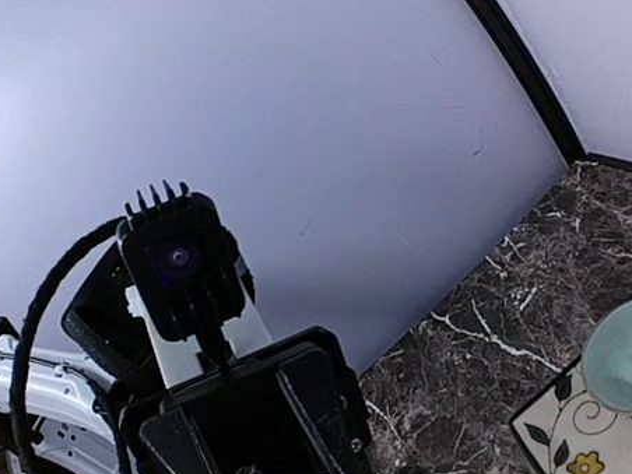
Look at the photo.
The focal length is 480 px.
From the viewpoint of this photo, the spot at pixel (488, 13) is 633 mm away.
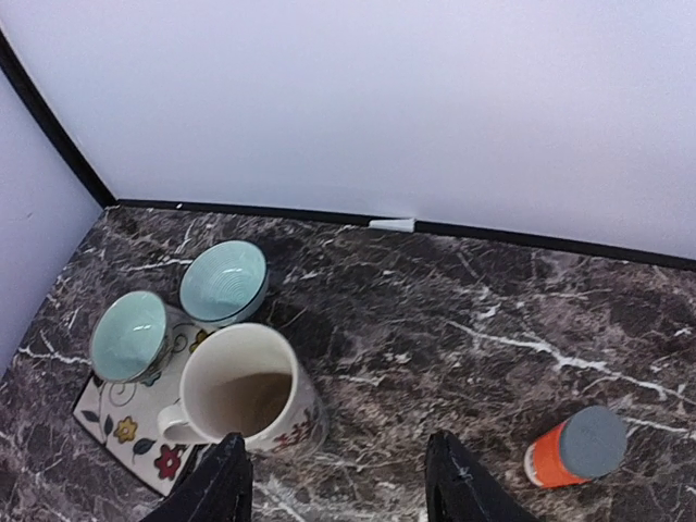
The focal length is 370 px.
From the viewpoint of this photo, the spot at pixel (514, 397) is 321 mm away.
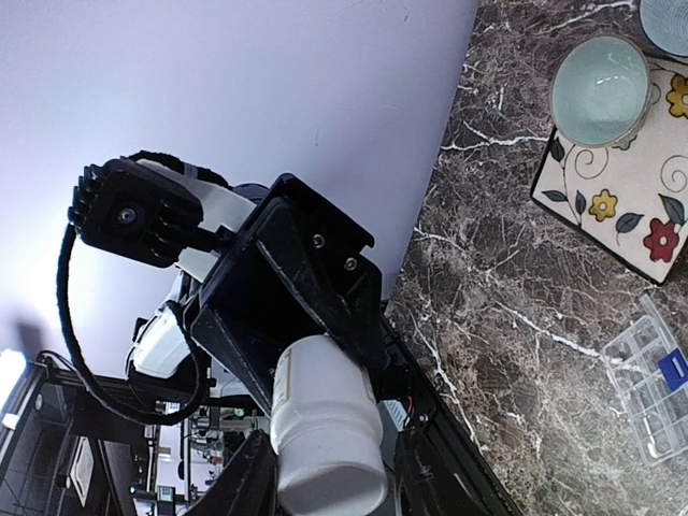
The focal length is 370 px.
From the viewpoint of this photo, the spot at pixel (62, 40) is 437 mm away.
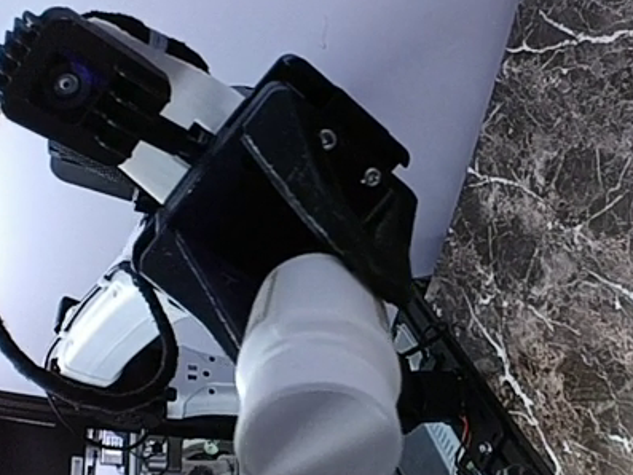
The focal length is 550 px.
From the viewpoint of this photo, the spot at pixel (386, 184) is 190 mm away.
